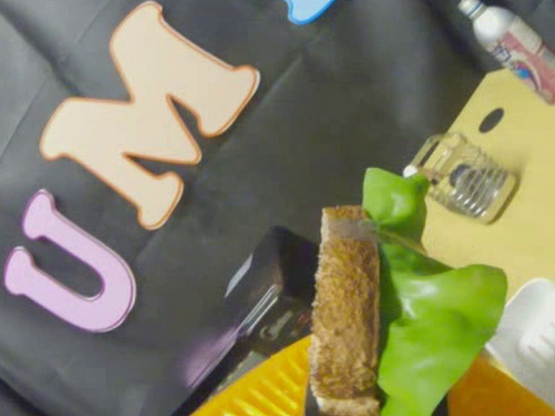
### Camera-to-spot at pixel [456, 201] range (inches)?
As far as I can tell, the spot at pixel [456, 201] is 16.1 inches from the camera.

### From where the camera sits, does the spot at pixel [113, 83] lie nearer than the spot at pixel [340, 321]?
no

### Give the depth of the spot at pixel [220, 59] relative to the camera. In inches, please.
The depth of the spot at pixel [220, 59] is 27.3 inches.

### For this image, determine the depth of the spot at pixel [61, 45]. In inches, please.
The spot at pixel [61, 45] is at a depth of 26.9 inches.

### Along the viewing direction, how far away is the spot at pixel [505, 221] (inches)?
In camera coordinates, the spot at pixel [505, 221] has a depth of 15.4 inches.

